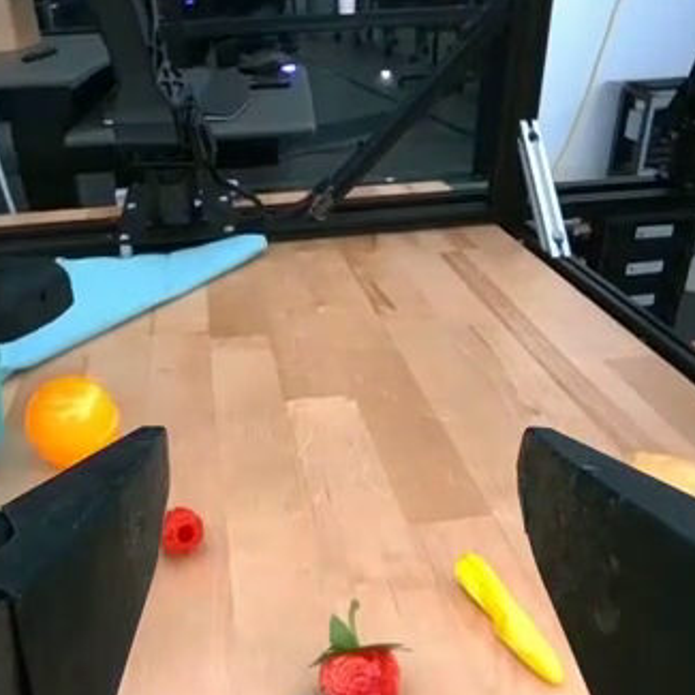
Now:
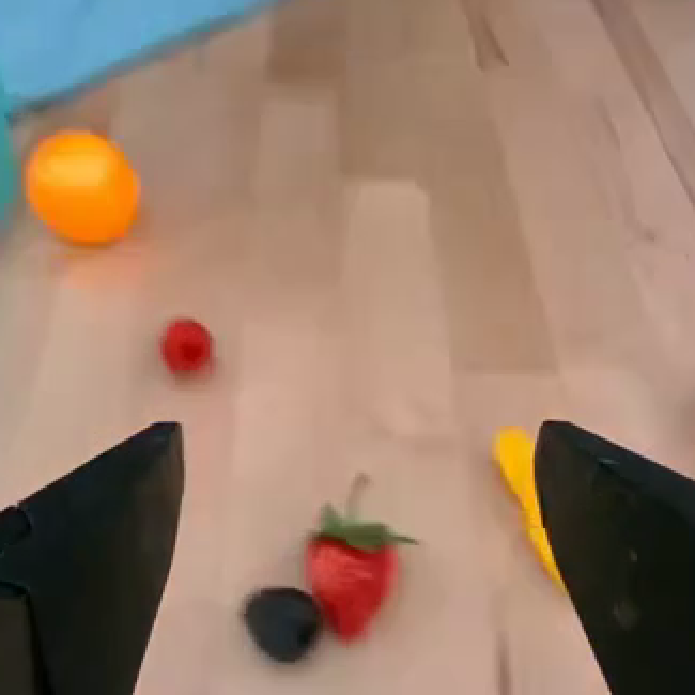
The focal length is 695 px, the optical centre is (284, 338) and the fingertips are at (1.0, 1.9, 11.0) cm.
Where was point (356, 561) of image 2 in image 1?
[363, 661]
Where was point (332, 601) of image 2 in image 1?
out of view
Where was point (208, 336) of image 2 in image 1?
[199, 520]
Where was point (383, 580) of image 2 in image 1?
[390, 682]
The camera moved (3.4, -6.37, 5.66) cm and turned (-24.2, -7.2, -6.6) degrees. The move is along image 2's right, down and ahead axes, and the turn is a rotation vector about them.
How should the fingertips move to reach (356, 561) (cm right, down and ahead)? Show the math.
In image 1: (363, 661)
Lens distortion: small
Without the rotation = (363, 661) rotated by (24.2, 7.2, 6.6) degrees = (423, 361)
Parallax in y = 361 − 561 = -200 px
Pixels from centre = 361 − 338 = 23 px
Depth = (focal length × move down − pixels from centre × move ahead) / parallax = (695 × (-6.37) − 23 × 5.66) / (-200) = (-4427.15 − 130.18) / (-200) = -4557.33 / (-200) = 22.8 cm
Right of the camera = (x − centre x) × depth / focal length = (356 − 284) × 22.8 / 695 = 2.4 cm
Down from the camera = (y − centre y) × depth / focal length = (561 − 338) × 22.8 / 695 = 7.3 cm
From the fingertips = (right, down, depth) − fingertips = (2.4, 7.3, 22.8) − (1.0, 1.9, 11.0) = (1.4, 5.4, 11.8) cm
Between the fingers? no
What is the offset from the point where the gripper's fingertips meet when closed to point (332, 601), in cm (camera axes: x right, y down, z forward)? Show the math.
In image 1: out of view, so can't triangulate
Estimated depth ≈ 23.3 cm
Right of the camera = (x − centre x) × depth / focal length = (332 − 284) × 23.3 / 695 = 1.6 cm
Down from the camera = (y − centre y) × depth / focal length = (601 − 338) × 23.3 / 695 = 8.8 cm
From the fingertips = (right, down, depth) − fingertips = (1.6, 8.8, 23.3) − (1.0, 1.9, 11.0) = (0.6, 6.9, 12.3) cm
Between the fingers? no
